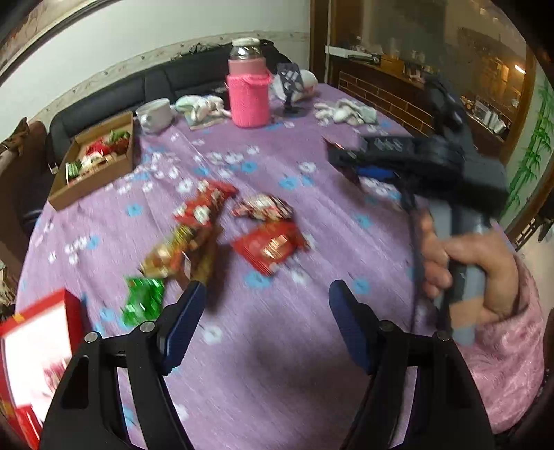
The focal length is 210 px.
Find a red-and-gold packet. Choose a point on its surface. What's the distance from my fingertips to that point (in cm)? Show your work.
Where the fingertips would meet: at (266, 283), depth ≈ 13.1 cm
Red-and-gold packet: at (270, 248), depth ≈ 21.0 cm
Forward = object depth - fingertip depth = 21.0 - 13.1 = 7.9 cm
Right of the fingertips ≈ 0.4 cm
Down from the fingertips ≈ -1.5 cm
Total distance = sqrt(forward^2 + right^2 + down^2) = sqrt(7.9^2 + 0.4^2 + (-1.5)^2) = 8.1 cm
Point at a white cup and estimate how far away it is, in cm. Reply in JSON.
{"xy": [155, 114], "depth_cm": 39.0}
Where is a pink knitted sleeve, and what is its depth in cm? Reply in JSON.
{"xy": [248, 93], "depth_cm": 34.1}
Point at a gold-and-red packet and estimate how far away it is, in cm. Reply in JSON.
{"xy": [176, 251], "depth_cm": 18.6}
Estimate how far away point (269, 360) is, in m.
0.16
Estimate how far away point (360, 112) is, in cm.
39.3
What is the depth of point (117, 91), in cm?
92.9
